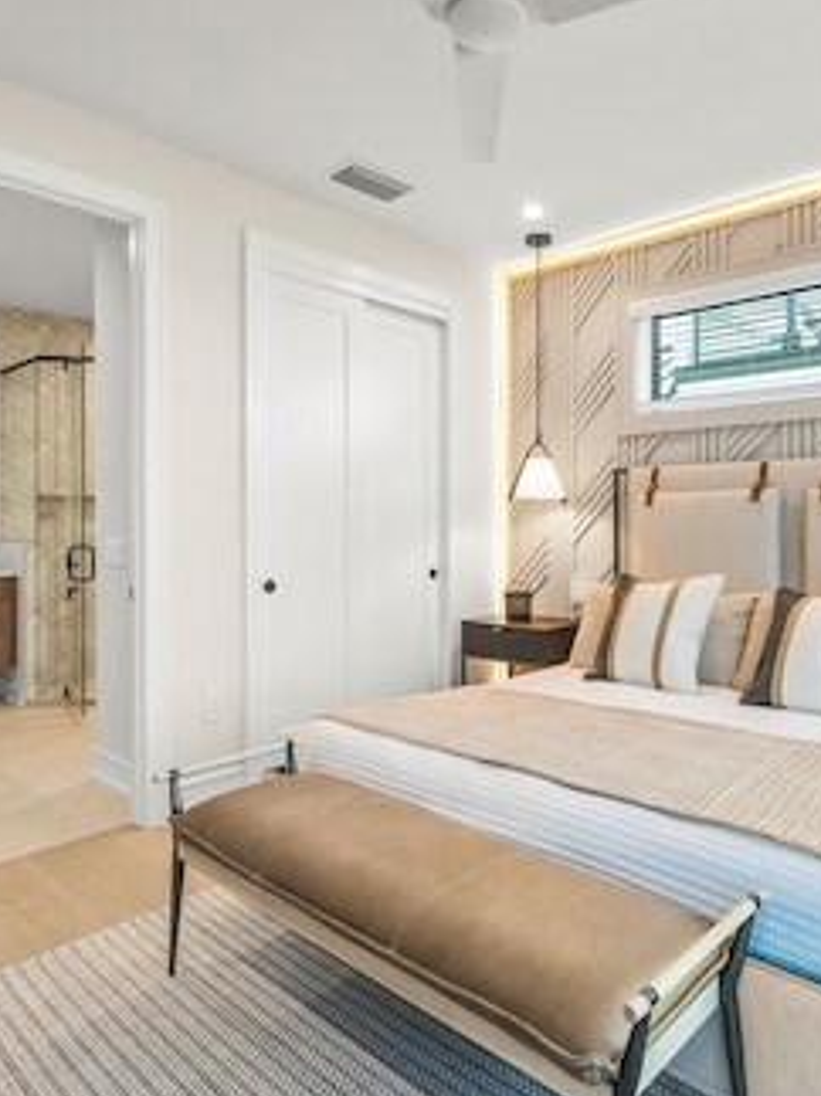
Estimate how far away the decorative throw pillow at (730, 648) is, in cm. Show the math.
Edges: (745, 593), (723, 688)
True size ~ 38.3 cm
Apparent size = sqrt((745 - 723)**2 + (688 - 593)**2) = 98 px
Focal length ~ 810 px
Distance = focal length * true size / apparent size = 810 * 38.3 / 98 = 316.6 cm
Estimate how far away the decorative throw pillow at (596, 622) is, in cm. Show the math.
Edges: (605, 581), (580, 670)
True size ~ 39.5 cm
Apparent size = sqrt((605 - 580)**2 + (670 - 581)**2) = 92 px
Distance = focal length * true size / apparent size = 810 * 39.5 / 92 = 347.8 cm
